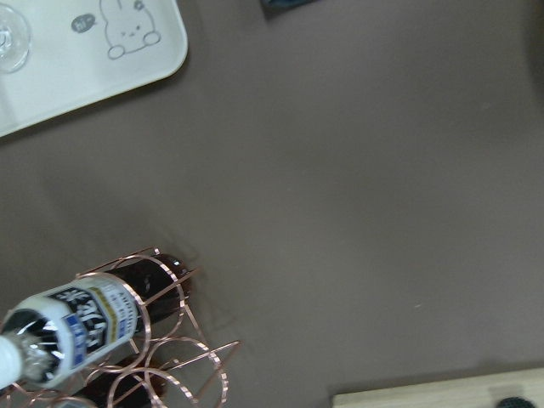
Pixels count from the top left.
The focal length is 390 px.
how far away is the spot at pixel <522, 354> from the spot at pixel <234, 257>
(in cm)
31.4 cm
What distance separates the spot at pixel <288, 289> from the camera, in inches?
16.8 in
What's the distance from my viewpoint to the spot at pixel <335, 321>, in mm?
425 mm
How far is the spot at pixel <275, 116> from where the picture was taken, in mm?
389 mm
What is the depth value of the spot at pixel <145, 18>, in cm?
38.7 cm
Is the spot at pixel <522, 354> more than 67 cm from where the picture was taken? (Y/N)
N
